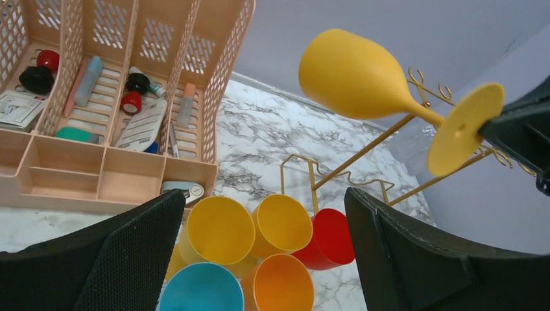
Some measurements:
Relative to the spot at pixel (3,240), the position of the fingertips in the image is higher.
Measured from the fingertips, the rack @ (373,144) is 372 millimetres away.
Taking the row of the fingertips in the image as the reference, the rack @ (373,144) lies above it.
